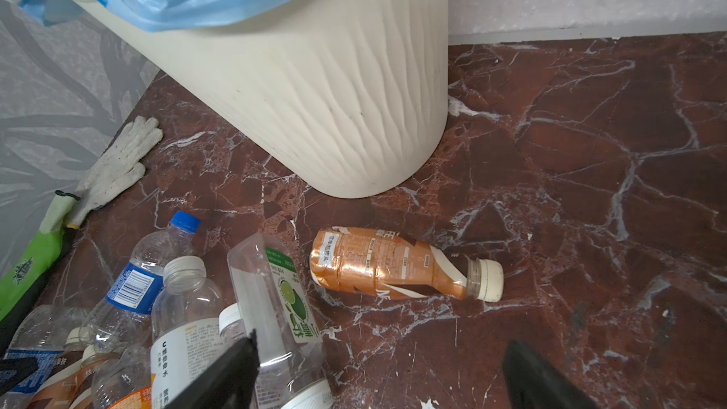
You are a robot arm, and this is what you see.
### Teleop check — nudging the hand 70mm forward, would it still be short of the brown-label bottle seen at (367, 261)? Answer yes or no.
Yes

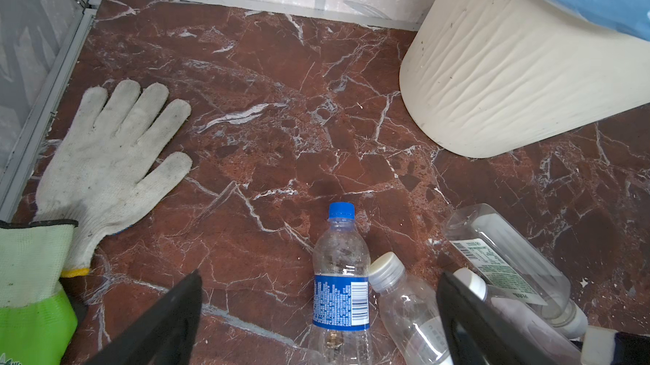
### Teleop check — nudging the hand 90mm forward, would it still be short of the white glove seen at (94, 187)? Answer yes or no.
Yes

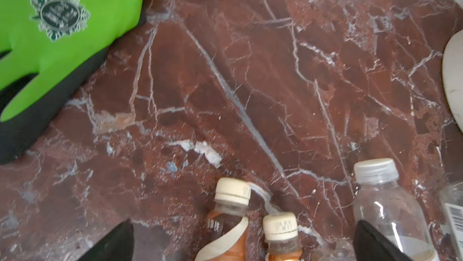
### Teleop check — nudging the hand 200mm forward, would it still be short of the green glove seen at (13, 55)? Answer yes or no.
No

